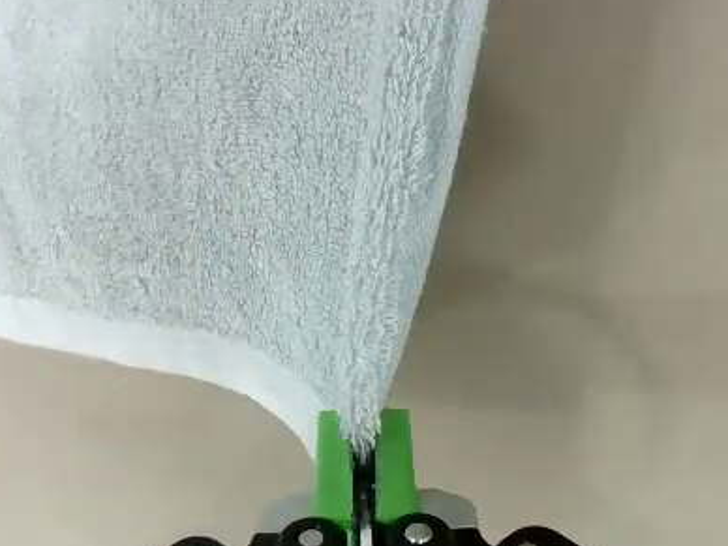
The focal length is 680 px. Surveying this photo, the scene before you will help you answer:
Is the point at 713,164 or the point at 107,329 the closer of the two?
the point at 713,164

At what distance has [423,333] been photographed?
0.196 meters

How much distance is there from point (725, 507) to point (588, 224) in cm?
11.3

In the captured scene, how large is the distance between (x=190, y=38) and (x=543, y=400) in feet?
0.477

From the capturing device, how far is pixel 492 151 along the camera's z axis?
0.172 meters

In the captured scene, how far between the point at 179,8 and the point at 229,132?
1.49 inches

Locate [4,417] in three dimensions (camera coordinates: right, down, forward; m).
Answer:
(-0.148, 0.060, 0.251)

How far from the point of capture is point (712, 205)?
0.164 metres

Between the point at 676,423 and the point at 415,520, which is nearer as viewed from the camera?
the point at 415,520

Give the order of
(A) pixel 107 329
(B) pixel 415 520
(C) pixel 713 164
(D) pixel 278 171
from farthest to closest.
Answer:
(A) pixel 107 329 > (D) pixel 278 171 > (C) pixel 713 164 > (B) pixel 415 520

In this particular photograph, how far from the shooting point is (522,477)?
0.208 metres

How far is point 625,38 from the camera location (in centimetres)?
15.4

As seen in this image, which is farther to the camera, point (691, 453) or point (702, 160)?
point (691, 453)

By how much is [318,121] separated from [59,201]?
9.3 centimetres

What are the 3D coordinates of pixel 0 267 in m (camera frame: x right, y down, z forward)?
(-0.130, -0.002, 0.221)

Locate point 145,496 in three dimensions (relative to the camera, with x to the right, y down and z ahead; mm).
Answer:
(-85, 87, 248)

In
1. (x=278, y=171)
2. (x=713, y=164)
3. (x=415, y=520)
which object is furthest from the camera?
(x=278, y=171)

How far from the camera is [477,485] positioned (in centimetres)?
21.2

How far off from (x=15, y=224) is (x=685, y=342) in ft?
0.711

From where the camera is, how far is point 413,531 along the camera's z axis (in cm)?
10.4

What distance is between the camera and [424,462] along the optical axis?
21.3cm

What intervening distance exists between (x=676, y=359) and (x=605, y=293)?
0.031 m

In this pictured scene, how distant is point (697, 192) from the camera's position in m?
0.164
